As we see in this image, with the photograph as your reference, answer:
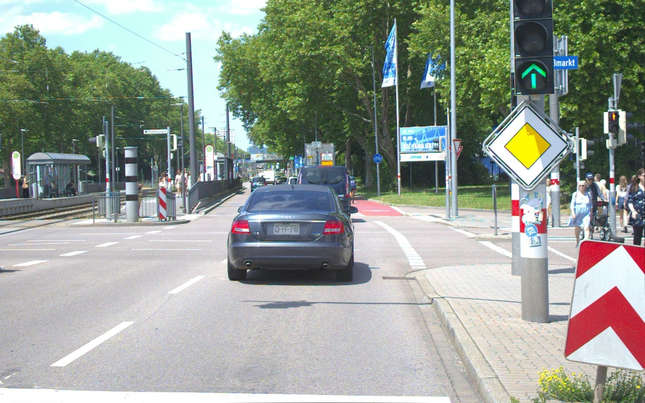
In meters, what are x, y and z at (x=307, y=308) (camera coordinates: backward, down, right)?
(-13.70, 1.32, -0.15)

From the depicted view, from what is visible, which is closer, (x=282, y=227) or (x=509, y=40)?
(x=282, y=227)

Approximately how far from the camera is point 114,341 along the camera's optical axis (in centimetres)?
1077

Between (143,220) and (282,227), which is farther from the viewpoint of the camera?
(143,220)

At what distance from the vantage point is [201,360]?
385 inches

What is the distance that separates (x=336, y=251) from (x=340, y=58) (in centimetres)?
5907

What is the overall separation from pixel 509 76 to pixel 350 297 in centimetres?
4074

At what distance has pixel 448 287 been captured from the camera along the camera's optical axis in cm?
1621

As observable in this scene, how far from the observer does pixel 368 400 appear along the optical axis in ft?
26.8

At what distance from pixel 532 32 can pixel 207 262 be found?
118 feet

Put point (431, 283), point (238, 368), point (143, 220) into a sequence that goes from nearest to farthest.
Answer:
point (238, 368) < point (431, 283) < point (143, 220)

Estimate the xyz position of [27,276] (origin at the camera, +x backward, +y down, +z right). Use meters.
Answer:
(-17.57, 1.20, -4.47)

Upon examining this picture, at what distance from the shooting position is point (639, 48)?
51.0 meters

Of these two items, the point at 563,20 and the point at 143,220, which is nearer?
the point at 143,220

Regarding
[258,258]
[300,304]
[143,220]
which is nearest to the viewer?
[300,304]

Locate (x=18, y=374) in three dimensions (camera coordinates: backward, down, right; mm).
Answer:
(-8868, 1359, -2328)

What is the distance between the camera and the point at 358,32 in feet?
239

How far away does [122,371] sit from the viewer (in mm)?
9161

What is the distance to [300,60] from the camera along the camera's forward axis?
74.4 m

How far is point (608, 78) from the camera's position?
50.8 metres

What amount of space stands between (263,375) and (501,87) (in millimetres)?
46142

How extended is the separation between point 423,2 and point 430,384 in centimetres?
6426

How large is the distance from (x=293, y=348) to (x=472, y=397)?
2.69 meters
